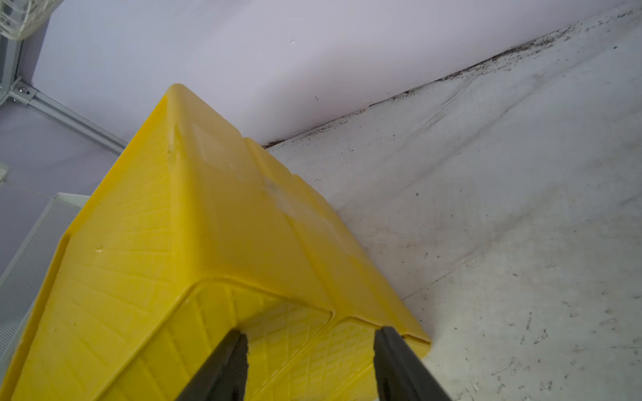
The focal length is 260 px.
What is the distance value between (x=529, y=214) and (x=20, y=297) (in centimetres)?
78.6

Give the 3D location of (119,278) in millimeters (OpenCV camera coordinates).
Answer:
(-86, 31, 107)

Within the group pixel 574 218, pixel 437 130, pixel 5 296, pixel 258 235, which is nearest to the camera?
pixel 258 235

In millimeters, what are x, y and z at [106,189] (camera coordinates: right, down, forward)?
(-185, -9, 213)

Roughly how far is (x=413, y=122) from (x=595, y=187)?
0.586 ft

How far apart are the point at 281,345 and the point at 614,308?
0.222m

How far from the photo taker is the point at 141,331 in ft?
0.249

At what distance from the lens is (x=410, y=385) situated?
0.226ft

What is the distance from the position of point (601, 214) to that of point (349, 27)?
28.0cm

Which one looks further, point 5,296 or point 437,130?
point 5,296

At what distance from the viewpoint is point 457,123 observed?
0.301 metres

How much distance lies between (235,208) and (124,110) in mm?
570

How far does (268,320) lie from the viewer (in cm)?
9.0

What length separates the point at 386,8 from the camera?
27.8cm

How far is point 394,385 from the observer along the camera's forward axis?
0.073 m

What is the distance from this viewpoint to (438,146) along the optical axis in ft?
0.996

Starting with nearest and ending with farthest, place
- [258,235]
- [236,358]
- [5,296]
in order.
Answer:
1. [236,358]
2. [258,235]
3. [5,296]

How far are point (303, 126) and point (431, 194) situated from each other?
25.5cm

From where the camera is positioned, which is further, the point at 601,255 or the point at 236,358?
the point at 601,255

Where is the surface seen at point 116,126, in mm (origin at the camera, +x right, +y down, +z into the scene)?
(-466, -158, 562)

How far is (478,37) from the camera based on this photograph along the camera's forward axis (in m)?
0.291

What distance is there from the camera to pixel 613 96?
0.228 metres

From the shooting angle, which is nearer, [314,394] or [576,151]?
[314,394]
